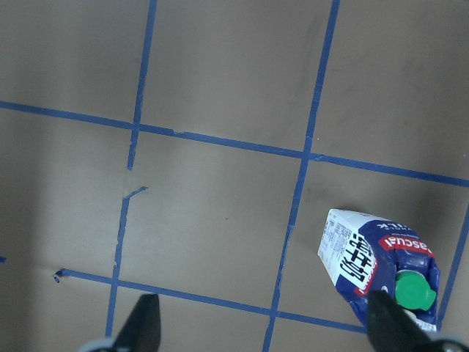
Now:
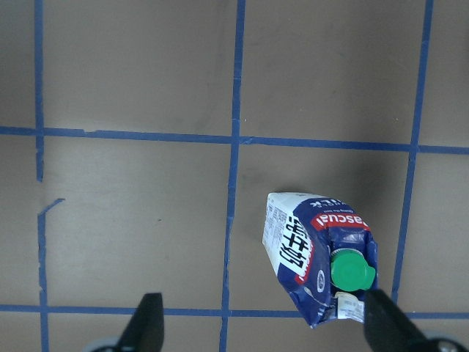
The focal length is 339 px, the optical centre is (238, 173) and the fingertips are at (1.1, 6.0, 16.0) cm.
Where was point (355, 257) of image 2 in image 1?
[418, 279]
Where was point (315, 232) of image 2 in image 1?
[383, 251]
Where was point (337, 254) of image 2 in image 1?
[401, 274]
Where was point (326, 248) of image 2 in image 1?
[393, 268]
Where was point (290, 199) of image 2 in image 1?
[354, 217]
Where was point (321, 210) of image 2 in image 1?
[388, 233]
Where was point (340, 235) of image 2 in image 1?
[406, 257]
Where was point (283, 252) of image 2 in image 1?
[344, 265]
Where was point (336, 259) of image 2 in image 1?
[401, 278]
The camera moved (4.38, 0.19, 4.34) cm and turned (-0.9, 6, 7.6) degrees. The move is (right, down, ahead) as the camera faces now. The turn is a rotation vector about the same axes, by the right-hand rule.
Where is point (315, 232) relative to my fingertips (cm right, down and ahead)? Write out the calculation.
Match in image 1: (383, 251)
Lens distortion: small
Corrected for the turn = (383, 251) rotated by (0.9, -6, -7.6) degrees = (351, 226)
Shift in x = 351 − 315 = 36 px
Pixels from centre = 351 − 238 = 113 px
Depth = (focal length × move right − pixels from centre × move ahead) ÷ shift = (339 × 4.38 − 113 × 4.34) ÷ 36 = (1484.82 − 490.42) ÷ 36 = 994.4 ÷ 36 = 27.6 cm
Right of the camera = (x − centre x) × depth ÷ focal length = (315 − 238) × 27.6 ÷ 339 = 6.3 cm
Down from the camera = (y − centre y) × depth ÷ focal length = (232 − 173) × 27.6 ÷ 339 = 4.8 cm
From the fingertips = (right, down, depth) − fingertips = (6.3, 4.8, 27.6) − (1.1, 6.0, 16.0) = (5.2, -1.2, 11.6) cm
Would closing now pinch that exact spot? no
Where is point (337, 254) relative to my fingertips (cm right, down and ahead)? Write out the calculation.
Match in image 1: (401, 274)
Lens distortion: small
Corrected for the turn = (401, 274) rotated by (0.9, -6, -7.6) degrees = (370, 245)
Shift in x = 370 − 337 = 33 px
Pixels from centre = 370 − 238 = 132 px
Depth = (focal length × move right − pixels from centre × move ahead) ÷ shift = (339 × 4.38 − 132 × 4.34) ÷ 33 = (1484.82 − 572.88) ÷ 33 = 911.94 ÷ 33 = 27.6 cm
Right of the camera = (x − centre x) × depth ÷ focal length = (337 − 238) × 27.6 ÷ 339 = 8.1 cm
Down from the camera = (y − centre y) × depth ÷ focal length = (254 − 173) × 27.6 ÷ 339 = 6.6 cm
From the fingertips = (right, down, depth) − fingertips = (8.1, 6.6, 27.6) − (1.1, 6.0, 16.0) = (7.0, 0.6, 11.6) cm
Would closing now pinch that exact spot? no
